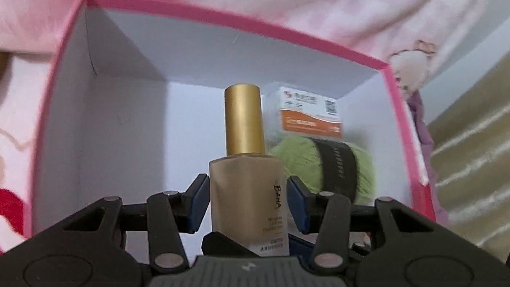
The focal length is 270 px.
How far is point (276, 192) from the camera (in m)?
0.148
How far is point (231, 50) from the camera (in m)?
0.224
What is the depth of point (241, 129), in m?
0.155
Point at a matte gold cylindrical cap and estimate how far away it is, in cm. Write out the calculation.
Pixel: (244, 120)
Edges: (242, 84), (245, 153)
Size in the image = sqrt((245 - 242)^2 + (153 - 84)^2) = 69 px
Real size ≈ 4.0 cm
Distance from the camera = focal length * real size / size in the image = 270 * 4.0 / 69 = 15.7 cm
